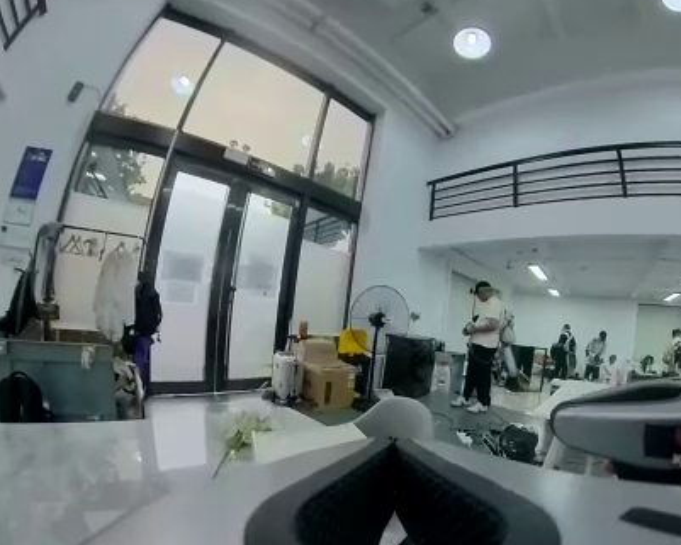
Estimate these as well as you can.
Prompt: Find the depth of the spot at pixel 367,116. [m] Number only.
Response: 4.38

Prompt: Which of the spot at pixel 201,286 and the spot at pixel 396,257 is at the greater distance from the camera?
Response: spot at pixel 396,257

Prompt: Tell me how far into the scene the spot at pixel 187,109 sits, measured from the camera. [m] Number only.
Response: 2.66

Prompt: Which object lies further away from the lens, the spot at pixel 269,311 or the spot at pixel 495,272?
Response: spot at pixel 495,272

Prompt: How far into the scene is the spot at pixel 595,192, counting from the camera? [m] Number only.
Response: 2.42

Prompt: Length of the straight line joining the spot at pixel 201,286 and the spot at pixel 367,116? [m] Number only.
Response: 3.87

